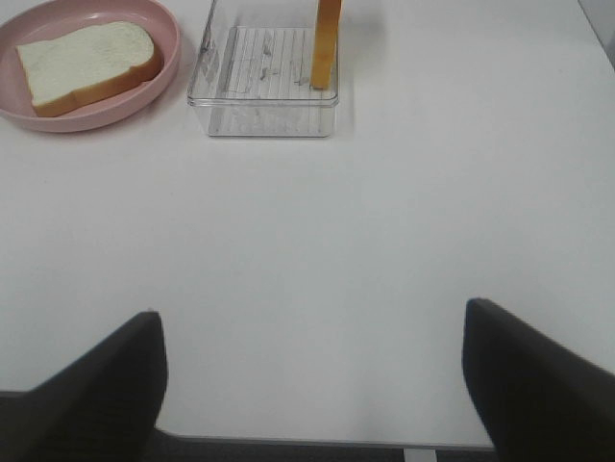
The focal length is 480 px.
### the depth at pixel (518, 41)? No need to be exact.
About 52cm.

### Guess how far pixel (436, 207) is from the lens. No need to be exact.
The depth is 40cm.

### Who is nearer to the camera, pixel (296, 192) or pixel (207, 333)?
Pixel (207, 333), by the look of it.

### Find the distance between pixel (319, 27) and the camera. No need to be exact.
Around 43cm.

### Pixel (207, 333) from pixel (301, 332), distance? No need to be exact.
Straight line: 7cm.

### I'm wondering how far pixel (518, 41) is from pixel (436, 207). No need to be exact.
I'd say 24cm.

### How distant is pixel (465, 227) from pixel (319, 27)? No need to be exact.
21cm

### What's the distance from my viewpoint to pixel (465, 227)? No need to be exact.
Approximately 39cm.

